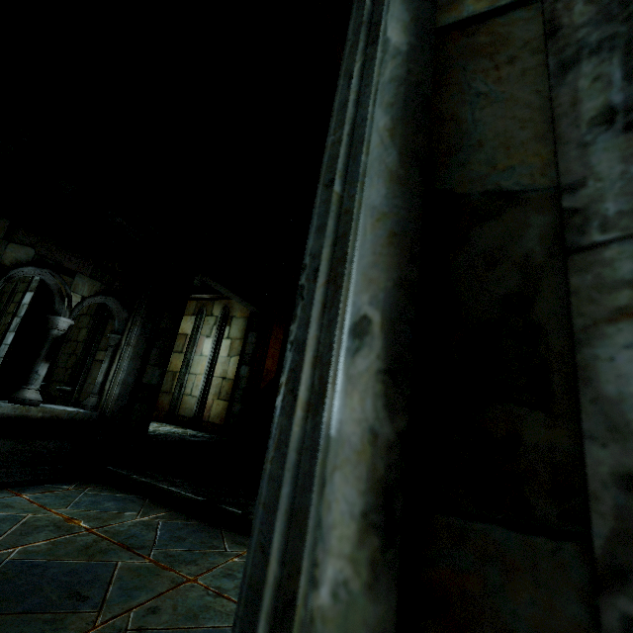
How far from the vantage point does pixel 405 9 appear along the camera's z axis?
410mm

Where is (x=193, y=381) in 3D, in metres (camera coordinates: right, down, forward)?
(-3.76, 1.98, 9.66)

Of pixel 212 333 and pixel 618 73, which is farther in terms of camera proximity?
pixel 212 333

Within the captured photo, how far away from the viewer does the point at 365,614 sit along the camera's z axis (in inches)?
8.3

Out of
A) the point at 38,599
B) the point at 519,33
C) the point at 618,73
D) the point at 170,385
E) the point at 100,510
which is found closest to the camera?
the point at 618,73

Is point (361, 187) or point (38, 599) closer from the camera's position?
point (361, 187)

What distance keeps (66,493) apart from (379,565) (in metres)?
5.50

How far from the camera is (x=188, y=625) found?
6.83 ft

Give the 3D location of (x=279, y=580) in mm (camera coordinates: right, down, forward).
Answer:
(-38, 267, 320)

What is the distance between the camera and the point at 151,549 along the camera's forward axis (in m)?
3.01

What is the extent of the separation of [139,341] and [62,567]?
3.50 meters

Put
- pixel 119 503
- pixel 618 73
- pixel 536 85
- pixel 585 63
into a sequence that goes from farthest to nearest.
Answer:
pixel 119 503 → pixel 536 85 → pixel 585 63 → pixel 618 73

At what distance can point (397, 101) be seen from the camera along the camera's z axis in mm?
358

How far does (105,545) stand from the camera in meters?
2.93

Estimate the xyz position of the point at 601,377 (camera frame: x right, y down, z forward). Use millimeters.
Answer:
(204, 44, 227)

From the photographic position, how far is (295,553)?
0.32 metres

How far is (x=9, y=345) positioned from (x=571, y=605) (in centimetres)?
947

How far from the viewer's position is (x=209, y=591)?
2.49 metres

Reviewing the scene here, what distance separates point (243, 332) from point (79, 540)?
678 cm

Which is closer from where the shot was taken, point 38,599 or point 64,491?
point 38,599

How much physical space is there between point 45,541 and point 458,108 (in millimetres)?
4219

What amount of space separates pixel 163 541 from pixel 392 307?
4.06 metres

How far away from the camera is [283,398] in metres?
0.41
